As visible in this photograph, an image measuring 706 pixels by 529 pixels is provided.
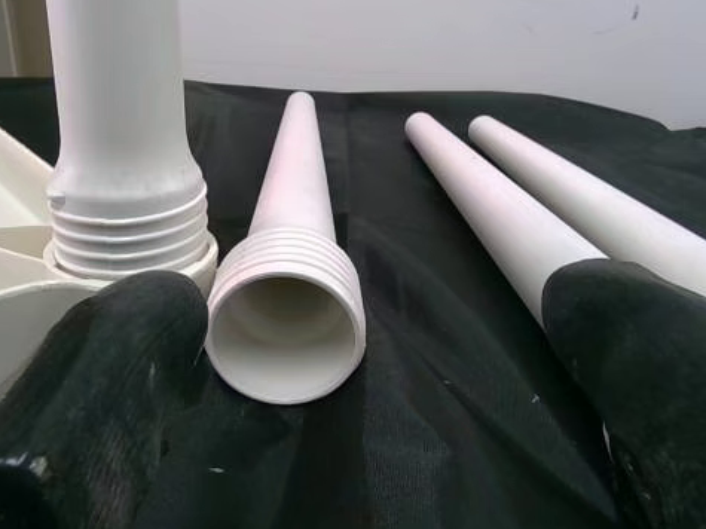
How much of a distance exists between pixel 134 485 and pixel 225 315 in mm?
114

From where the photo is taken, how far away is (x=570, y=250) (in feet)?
0.751

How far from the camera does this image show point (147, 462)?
0.078 m

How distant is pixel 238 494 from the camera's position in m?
0.152

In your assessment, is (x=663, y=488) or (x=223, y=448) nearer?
(x=663, y=488)

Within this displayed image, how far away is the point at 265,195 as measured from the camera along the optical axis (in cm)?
23.4

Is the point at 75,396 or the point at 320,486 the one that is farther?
the point at 320,486

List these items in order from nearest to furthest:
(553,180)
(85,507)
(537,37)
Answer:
(85,507) < (553,180) < (537,37)

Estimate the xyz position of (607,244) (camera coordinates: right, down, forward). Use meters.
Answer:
(0.097, -0.008, 0.233)

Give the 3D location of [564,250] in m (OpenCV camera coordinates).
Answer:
(0.080, -0.006, 0.231)

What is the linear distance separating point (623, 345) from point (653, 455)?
14mm

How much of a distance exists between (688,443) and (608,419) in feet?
0.057

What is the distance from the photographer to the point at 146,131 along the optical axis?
17.1 cm

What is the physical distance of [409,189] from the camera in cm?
37.5

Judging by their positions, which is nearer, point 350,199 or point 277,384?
point 277,384

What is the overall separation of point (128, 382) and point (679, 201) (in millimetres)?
439

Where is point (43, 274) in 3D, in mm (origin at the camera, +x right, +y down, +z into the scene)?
(-97, 3, 183)

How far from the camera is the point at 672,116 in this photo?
602 mm

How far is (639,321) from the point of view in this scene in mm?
79

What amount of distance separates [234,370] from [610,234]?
0.498 feet

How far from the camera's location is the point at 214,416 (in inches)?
6.74

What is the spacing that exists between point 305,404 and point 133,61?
0.368 ft

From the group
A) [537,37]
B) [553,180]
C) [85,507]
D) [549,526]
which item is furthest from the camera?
[537,37]
